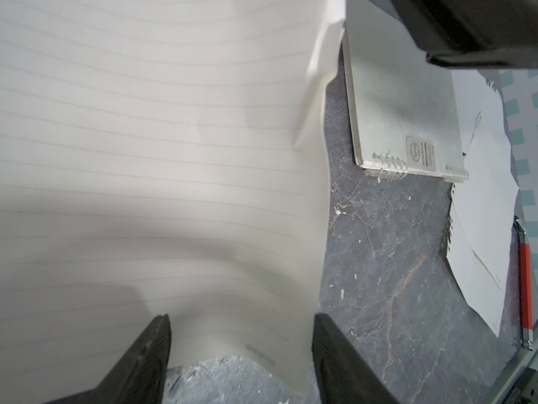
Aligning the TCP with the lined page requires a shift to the left.
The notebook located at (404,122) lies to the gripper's right.
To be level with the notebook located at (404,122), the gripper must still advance 17.8 cm.
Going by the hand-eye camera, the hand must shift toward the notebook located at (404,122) up.
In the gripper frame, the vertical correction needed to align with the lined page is 5.2 cm up.
